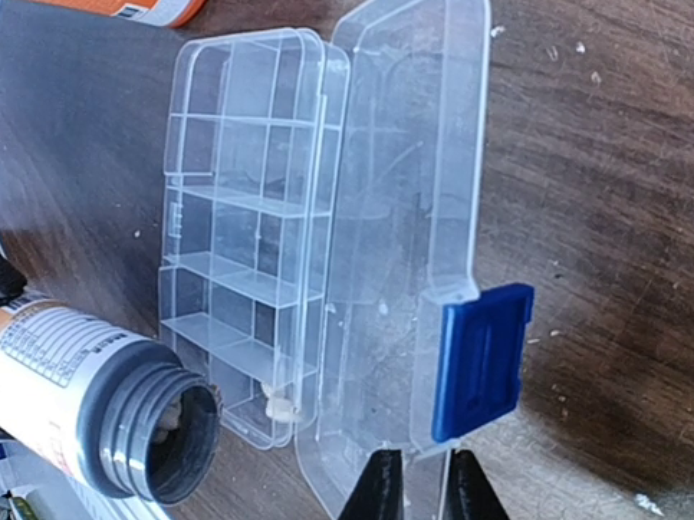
Prompt: Were this image turned on its side clockwise, would the bottle near (99,398) be shown above or below the blue latch near (483,338)?
Response: above

Prompt: Which side edge of the frame is the bottle near (99,398) farthest from: right or left?
Response: right

